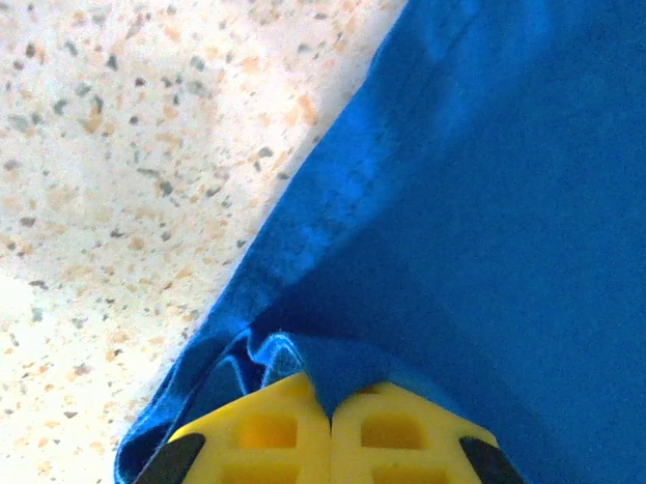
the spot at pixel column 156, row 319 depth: 3.9 inches
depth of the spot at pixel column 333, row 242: 4.4 inches
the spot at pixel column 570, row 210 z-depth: 5.5 inches
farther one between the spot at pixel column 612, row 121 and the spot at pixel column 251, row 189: The spot at pixel column 612, row 121
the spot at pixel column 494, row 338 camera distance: 5.7 inches
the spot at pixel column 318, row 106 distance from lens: 3.9 inches
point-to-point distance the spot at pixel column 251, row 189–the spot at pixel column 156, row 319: 1.6 inches
